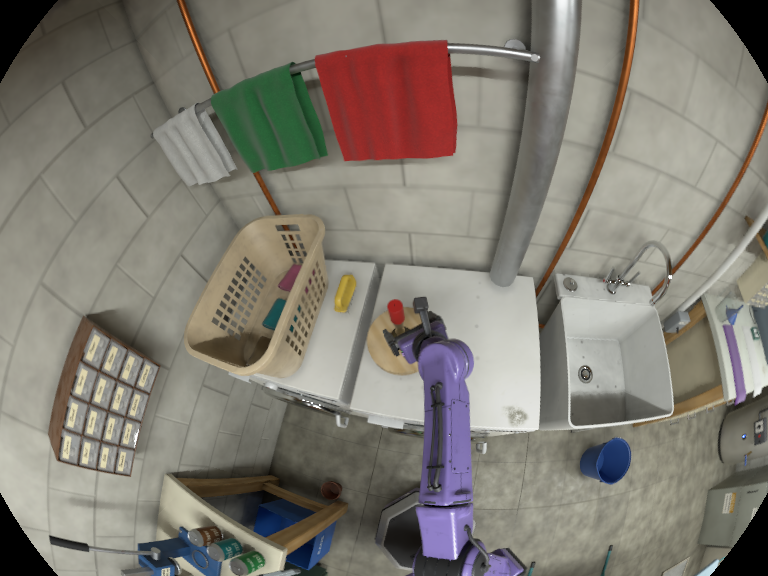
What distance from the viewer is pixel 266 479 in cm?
118.1

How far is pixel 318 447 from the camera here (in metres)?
1.414

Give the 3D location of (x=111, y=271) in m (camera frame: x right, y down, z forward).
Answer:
(-0.842, -0.051, 0.494)

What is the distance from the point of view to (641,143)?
0.379 m

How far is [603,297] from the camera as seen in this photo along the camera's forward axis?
0.795 meters

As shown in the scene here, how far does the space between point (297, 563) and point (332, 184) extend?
1794 millimetres

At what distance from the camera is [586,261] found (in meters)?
0.802

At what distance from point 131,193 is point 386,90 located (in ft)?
2.726

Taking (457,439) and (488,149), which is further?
(488,149)

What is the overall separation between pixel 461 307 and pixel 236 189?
3.179ft

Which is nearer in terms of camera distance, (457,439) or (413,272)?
(457,439)

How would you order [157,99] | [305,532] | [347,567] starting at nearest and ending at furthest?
[157,99]
[305,532]
[347,567]

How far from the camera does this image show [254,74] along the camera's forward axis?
48.0 cm

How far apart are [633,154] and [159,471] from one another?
1.934m

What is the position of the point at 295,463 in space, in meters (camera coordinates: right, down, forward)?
(-0.570, 1.131, 1.361)

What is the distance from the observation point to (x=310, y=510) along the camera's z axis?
1.129m

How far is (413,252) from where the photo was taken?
1006 millimetres

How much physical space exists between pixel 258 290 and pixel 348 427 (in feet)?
3.305

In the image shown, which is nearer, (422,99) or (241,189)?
(422,99)

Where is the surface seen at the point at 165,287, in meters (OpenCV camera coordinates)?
(-0.794, -0.002, 0.721)

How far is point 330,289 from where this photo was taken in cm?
101.6

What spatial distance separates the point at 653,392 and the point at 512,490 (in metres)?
0.968

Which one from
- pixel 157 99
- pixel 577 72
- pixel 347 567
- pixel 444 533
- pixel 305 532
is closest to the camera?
pixel 444 533
